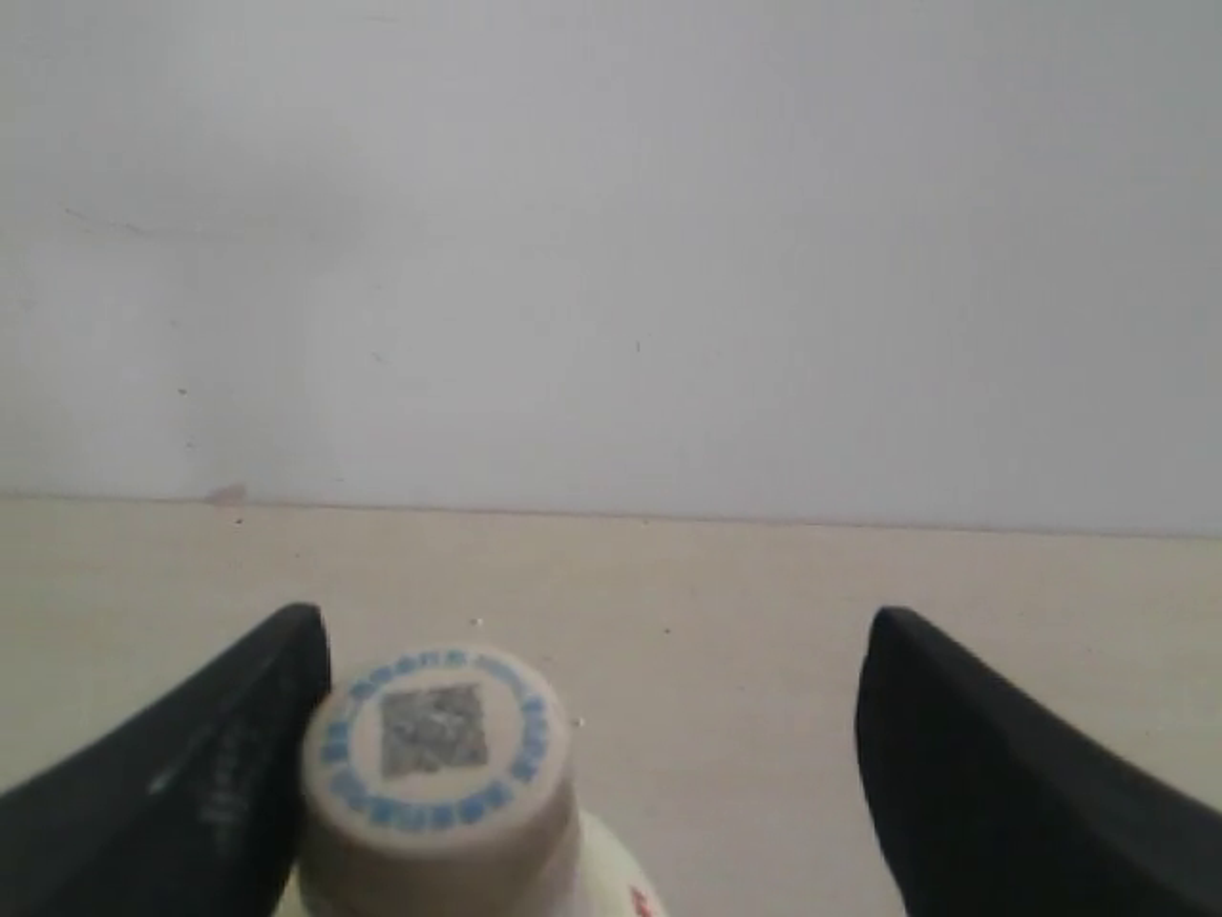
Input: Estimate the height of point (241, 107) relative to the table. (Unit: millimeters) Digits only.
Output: 203
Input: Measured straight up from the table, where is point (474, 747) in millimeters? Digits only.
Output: 214
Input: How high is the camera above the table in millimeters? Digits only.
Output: 297
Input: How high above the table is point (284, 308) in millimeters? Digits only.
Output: 113
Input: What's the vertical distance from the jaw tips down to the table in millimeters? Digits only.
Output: 208
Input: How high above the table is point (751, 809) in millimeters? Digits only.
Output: 0
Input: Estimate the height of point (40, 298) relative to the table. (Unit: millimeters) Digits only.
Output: 112
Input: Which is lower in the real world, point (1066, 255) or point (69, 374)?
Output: point (69, 374)
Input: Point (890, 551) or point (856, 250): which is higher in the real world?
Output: point (856, 250)
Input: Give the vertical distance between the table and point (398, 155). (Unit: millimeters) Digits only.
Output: 186
